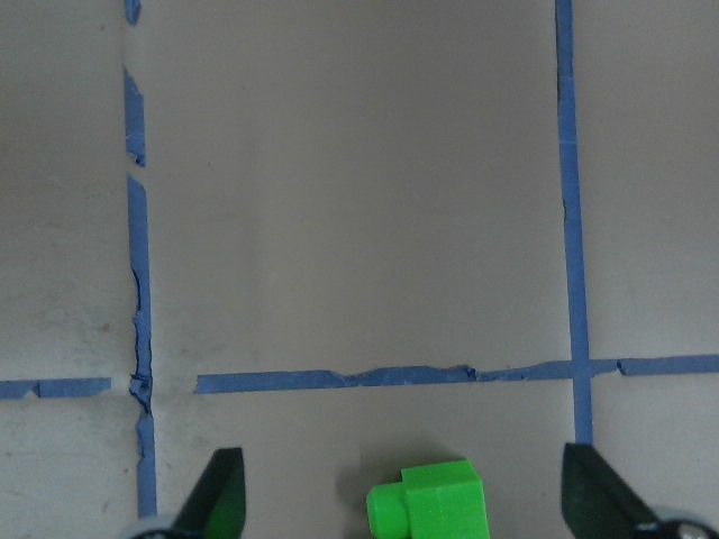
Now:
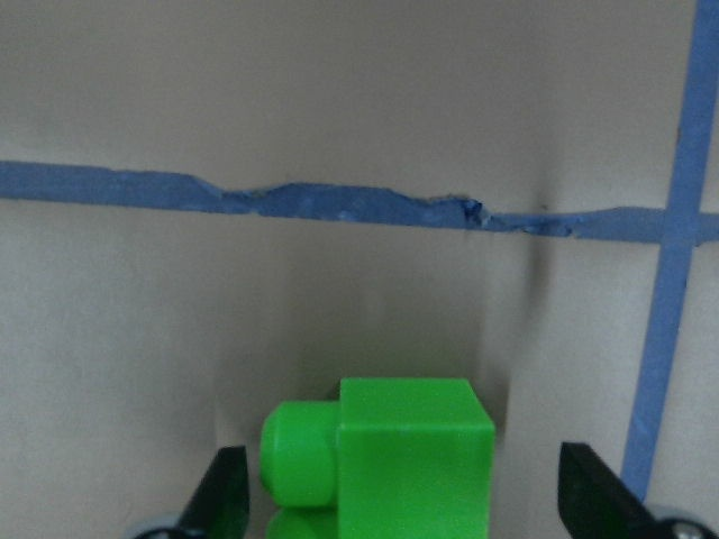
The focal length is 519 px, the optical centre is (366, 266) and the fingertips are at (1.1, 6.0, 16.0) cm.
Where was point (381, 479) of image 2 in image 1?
[433, 517]
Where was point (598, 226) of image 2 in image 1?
[537, 372]
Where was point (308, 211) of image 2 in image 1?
[387, 381]
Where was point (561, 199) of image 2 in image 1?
[516, 361]
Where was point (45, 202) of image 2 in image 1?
[257, 391]
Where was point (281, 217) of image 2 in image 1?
[374, 386]
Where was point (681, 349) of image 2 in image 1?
[596, 434]
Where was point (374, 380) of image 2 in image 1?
[423, 467]
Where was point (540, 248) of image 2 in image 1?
[509, 388]
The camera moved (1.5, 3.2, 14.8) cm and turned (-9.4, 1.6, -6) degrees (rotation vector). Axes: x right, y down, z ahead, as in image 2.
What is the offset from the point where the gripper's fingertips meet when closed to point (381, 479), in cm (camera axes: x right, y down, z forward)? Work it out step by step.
Match in image 1: (433, 517)
Lens distortion: small
Without the rotation = (433, 517) rotated by (9.4, -1.6, 6) degrees = (394, 423)
Parallax in y = 423 - 479 = -56 px
Pixels from centre = 423 - 266 = 157 px
Depth = (focal length · move down - pixels from centre · move ahead) / parallax = (519 · 3.2 - 157 · 14.8) / (-56) = (1660.8 - 2323.6) / (-56) = -662.8 / (-56) = 11.8 cm
Right of the camera = (x - centre x) · depth / focal length = (381 - 366) · 11.8 / 519 = 0.3 cm
Down from the camera = (y - centre y) · depth / focal length = (479 - 266) · 11.8 / 519 = 4.8 cm
From the fingertips = (right, down, depth) - fingertips = (0.3, 4.8, 11.8) - (1.1, 6.0, 16.0) = (-0.8, -1.2, -4.2) cm
Between the fingers? maybe
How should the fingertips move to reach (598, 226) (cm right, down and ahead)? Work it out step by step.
Match in image 1: (537, 372)
Lens distortion: small
Without the rotation = (537, 372) rotated by (9.4, -1.6, 6) degrees = (510, 301)
Parallax in x = 510 - 598 = -88 px
Pixels from centre = 510 - 366 = 144 px
Depth = (focal length · move right - pixels from centre · move ahead) / parallax = (519 · 1.5 - 144 · 14.8) / (-88) = (778.5 - 2131.2) / (-88) = -1352.7 / (-88) = 15.4 cm
Right of the camera = (x - centre x) · depth / focal length = (598 - 366) · 15.4 / 519 = 6.9 cm
Down from the camera = (y - centre y) · depth / focal length = (226 - 266) · 15.4 / 519 = -1.2 cm
From the fingertips = (right, down, depth) - fingertips = (6.9, -1.2, 15.4) - (1.1, 6.0, 16.0) = (5.8, -7.2, -0.6) cm
Between the fingers? no
